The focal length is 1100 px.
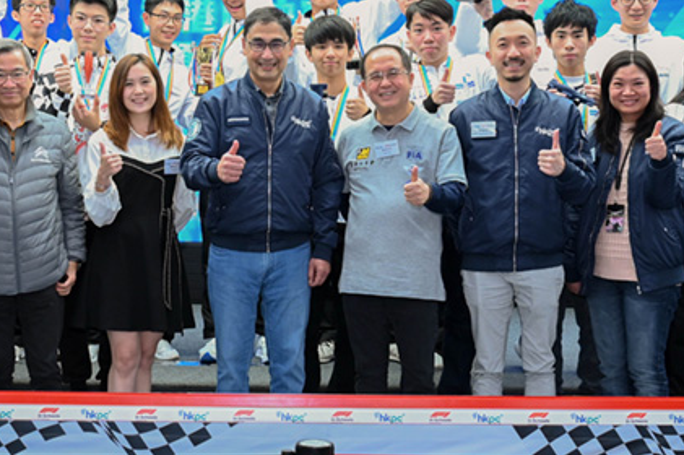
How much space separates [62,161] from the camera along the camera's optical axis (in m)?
3.92

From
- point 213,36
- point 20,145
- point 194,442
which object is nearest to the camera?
point 194,442

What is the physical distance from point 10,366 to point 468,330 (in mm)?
1723

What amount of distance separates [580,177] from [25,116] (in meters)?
1.99

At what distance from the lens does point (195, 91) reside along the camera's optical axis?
16.8 feet

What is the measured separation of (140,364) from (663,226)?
1.96 meters

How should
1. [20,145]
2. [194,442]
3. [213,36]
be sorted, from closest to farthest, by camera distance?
[194,442]
[20,145]
[213,36]

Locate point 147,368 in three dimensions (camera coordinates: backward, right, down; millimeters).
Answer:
(-4121, -742, 535)

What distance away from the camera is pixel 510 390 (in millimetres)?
4855

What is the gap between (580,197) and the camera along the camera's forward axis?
3.92 meters

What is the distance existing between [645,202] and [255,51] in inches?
58.9

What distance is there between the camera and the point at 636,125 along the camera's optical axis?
4129mm

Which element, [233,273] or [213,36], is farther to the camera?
[213,36]

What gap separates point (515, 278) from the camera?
3.91 metres

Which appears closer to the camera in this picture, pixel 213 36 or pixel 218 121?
pixel 218 121

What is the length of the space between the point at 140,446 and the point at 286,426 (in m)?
0.31

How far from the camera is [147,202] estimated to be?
401 centimetres

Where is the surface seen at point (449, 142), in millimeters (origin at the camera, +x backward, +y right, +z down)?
(-3871, 369, -297)

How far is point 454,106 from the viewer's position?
14.0 feet

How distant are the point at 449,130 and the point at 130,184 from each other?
117 cm

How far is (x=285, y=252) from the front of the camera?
3.87 m

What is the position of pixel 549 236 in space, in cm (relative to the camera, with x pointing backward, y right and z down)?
(-391, 72, 3)

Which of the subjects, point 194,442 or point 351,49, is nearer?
point 194,442
